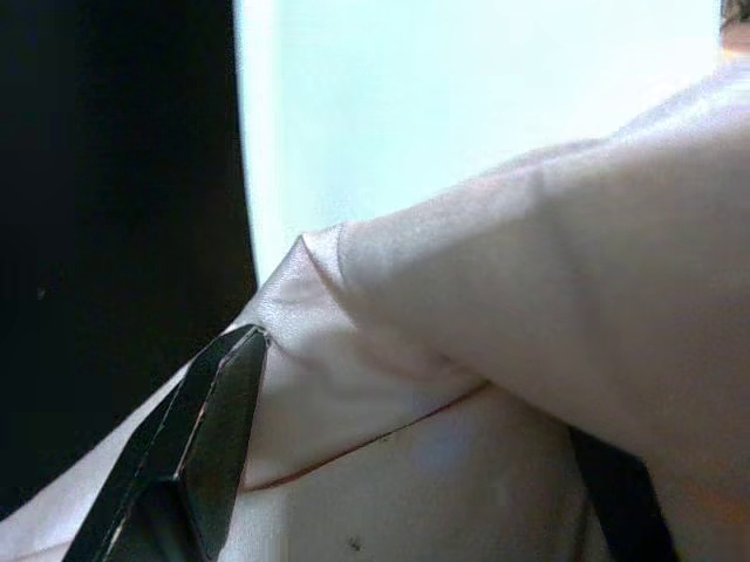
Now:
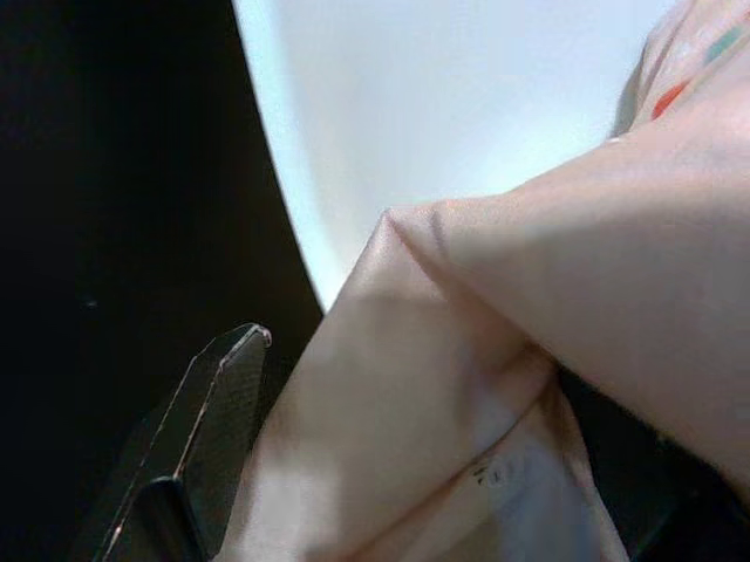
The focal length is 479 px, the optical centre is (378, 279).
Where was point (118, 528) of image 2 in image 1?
on the gripper
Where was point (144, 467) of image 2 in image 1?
on the gripper
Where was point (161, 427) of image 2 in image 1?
on the gripper
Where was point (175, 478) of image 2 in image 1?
on the gripper
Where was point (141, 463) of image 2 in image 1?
on the gripper
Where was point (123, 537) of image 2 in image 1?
on the gripper
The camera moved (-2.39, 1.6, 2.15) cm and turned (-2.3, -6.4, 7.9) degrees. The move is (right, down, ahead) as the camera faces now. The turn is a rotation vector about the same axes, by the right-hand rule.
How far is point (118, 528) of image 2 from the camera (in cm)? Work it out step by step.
Match in image 1: it moves with the camera, so can't triangulate
Depth by eye ≈ 6.2 cm
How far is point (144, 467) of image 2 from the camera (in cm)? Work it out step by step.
Match in image 1: it moves with the camera, so can't triangulate
Depth by eye ≈ 6.8 cm
